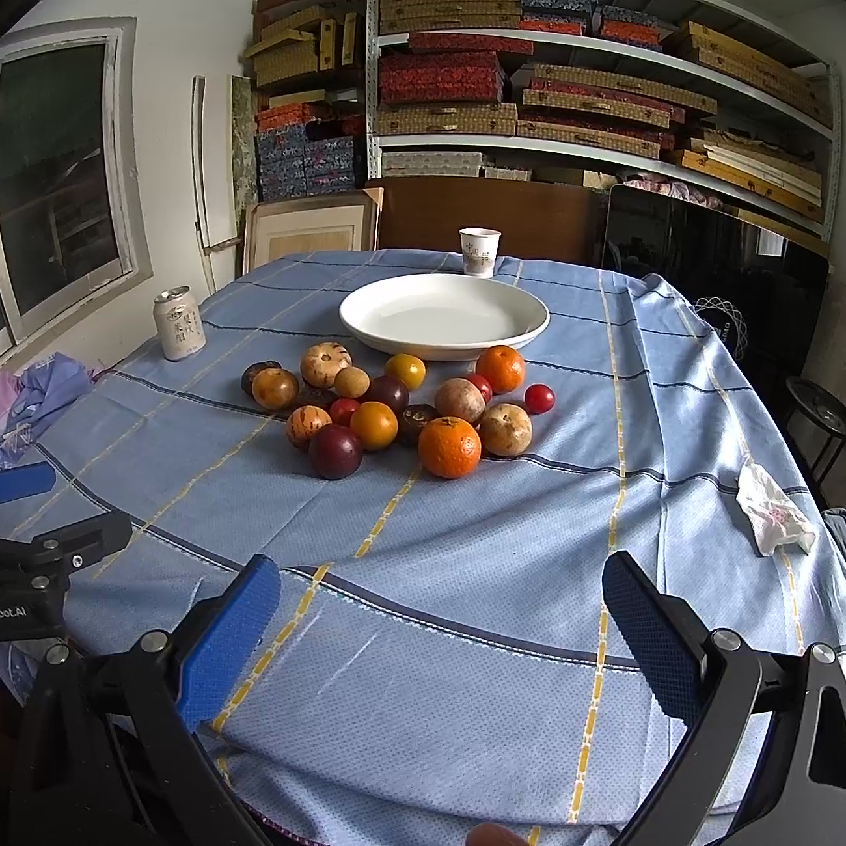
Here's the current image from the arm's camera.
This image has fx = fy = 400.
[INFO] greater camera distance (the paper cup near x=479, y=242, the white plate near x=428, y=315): paper cup
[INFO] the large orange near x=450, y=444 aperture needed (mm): 45
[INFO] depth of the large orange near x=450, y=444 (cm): 28.0
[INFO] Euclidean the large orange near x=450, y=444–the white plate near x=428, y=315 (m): 0.297
